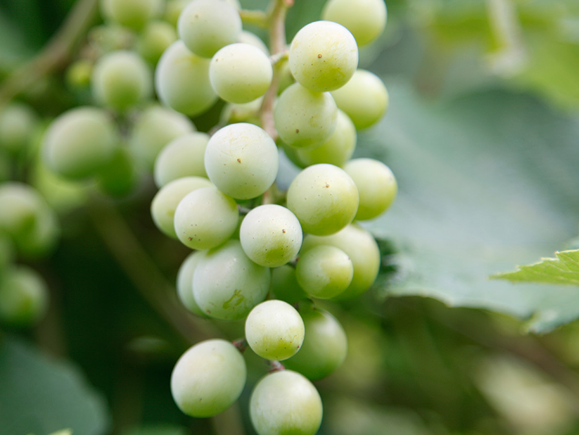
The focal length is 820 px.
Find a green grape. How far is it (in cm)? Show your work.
Location: (208, 378)
Edge pixels: (181, 409), (234, 346)
Size in pixels = sqrt((234 - 181)**2 + (409 - 346)**2) = 82 px
Real size ~ 1.5 cm
Distance = focal length * real size / size in pixels = 820 * 1.5 / 82 = 15.0 cm
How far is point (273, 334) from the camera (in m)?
0.14
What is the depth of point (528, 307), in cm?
18.9
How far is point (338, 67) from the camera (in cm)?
14.3
